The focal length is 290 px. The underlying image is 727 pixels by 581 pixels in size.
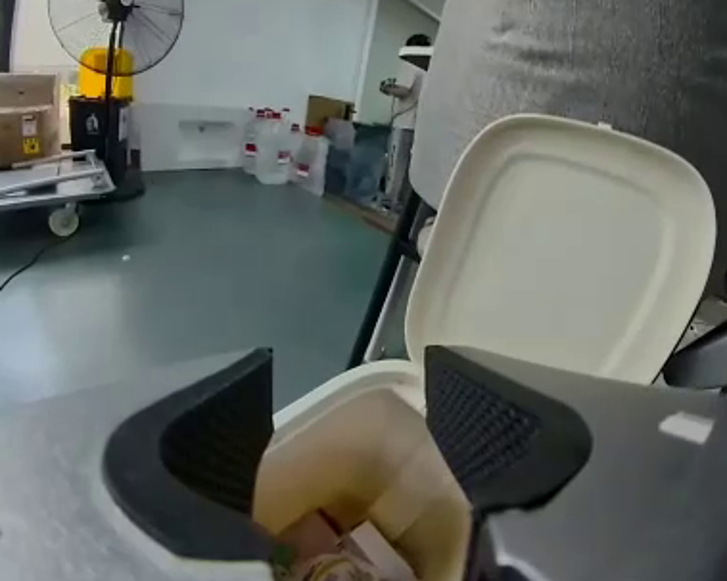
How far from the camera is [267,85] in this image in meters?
2.110

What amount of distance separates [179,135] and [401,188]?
2.067m

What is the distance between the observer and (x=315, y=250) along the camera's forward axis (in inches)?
53.03

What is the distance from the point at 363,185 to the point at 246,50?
1756 millimetres

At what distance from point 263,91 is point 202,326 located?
2.356 metres

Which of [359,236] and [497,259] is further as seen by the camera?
[359,236]

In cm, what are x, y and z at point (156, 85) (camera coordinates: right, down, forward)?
(-158.8, -144.8, 150.4)

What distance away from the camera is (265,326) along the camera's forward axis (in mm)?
872

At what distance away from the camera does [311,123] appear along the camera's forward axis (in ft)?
8.749

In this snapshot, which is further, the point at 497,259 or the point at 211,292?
the point at 211,292

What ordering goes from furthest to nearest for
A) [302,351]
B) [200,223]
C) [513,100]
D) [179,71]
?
[179,71] > [200,223] > [302,351] > [513,100]

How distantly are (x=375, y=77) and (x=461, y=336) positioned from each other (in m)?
3.717

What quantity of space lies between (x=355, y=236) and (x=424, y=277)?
4.493ft

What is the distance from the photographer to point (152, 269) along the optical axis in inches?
36.58

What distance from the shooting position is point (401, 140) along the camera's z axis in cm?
244.2

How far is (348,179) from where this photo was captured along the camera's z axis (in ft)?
8.952

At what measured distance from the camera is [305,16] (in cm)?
190.0

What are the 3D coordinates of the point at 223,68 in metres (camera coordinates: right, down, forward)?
(-1.178, -1.775, 1.759)

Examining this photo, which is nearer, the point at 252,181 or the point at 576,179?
the point at 576,179

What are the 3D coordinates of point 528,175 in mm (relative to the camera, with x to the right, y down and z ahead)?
(122, -78, 184)

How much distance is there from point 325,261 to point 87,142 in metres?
1.771

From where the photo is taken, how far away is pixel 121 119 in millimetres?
1338

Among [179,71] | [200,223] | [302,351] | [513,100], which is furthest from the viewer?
[179,71]
